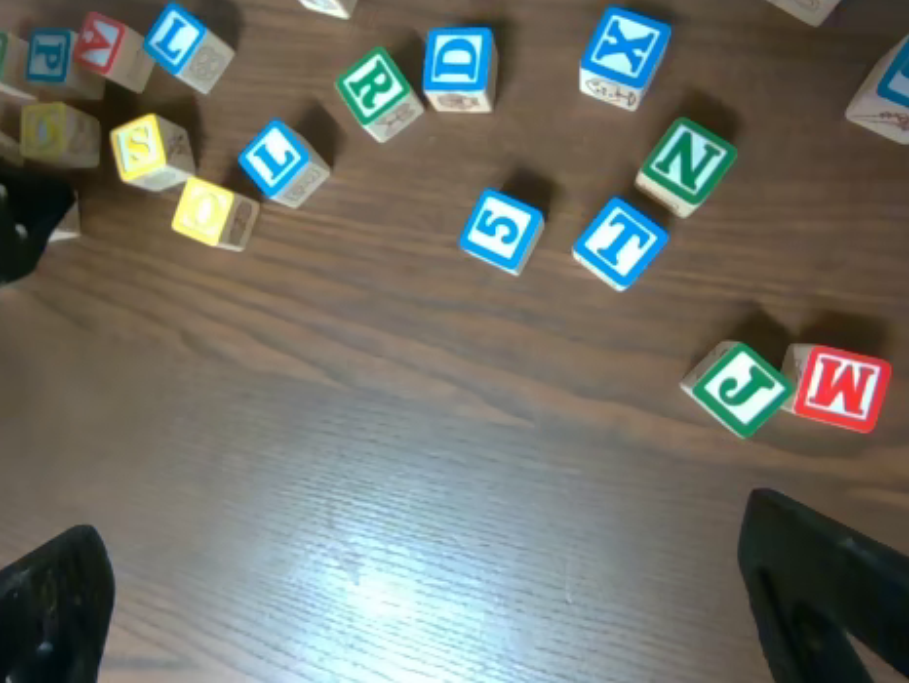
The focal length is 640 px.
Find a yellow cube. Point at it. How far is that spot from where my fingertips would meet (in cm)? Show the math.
Where the fingertips would meet: at (401, 560), depth ≈ 9.5 cm
Yellow cube: at (217, 213), depth ≈ 33.1 cm
Ahead = object depth − fingertip depth = 33.1 − 9.5 = 23.6 cm
Right of the fingertips ≈ -9.7 cm
Down from the fingertips ≈ -9.5 cm
Total distance = √(ahead² + right² + down²) = √(23.6² + (-9.7)² + (-9.5)²) = 27.2 cm
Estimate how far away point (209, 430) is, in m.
0.367
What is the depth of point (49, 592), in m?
0.081
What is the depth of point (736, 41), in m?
0.294
